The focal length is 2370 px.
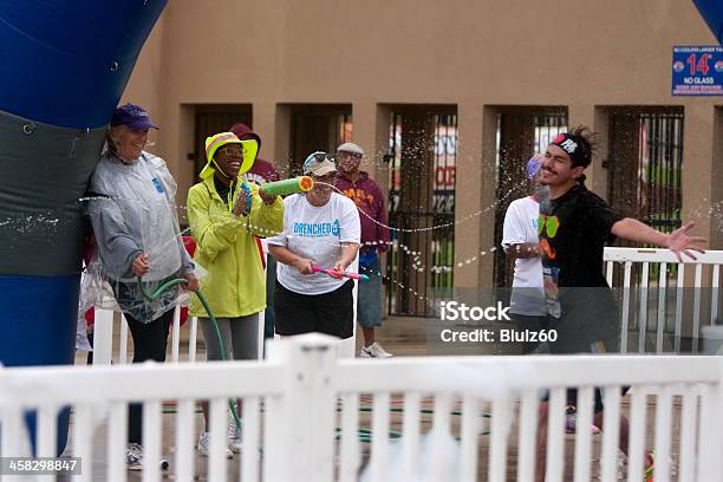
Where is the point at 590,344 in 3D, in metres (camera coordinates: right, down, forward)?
(0.97, 0.44, 10.04)

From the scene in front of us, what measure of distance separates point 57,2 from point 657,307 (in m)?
6.16

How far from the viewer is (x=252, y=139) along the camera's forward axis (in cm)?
1252

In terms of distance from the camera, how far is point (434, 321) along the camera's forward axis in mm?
13082

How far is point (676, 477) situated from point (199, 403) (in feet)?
10.00

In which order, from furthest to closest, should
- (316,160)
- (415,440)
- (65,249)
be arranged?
(316,160)
(65,249)
(415,440)

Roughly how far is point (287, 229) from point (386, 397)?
6582 mm

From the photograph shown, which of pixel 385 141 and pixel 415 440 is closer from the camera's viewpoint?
pixel 415 440

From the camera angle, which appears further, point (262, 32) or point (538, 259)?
point (262, 32)

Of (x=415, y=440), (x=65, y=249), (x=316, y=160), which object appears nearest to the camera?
(x=415, y=440)

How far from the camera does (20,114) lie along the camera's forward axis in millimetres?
9909

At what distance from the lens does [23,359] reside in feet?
33.7

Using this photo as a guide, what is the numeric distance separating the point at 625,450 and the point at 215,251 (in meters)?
2.45

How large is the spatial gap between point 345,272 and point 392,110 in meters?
9.96

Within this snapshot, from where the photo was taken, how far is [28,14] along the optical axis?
9.64 m

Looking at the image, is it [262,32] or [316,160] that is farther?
[262,32]

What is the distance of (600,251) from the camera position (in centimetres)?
967

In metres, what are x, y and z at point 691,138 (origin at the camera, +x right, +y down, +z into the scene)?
(2.81, -0.87, 20.12)

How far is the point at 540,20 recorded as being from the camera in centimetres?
2101

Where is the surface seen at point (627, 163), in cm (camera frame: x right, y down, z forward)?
(238, -69, 2116)

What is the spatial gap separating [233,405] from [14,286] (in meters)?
1.64

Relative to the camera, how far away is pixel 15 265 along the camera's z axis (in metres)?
10.2

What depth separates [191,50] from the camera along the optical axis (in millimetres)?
23505
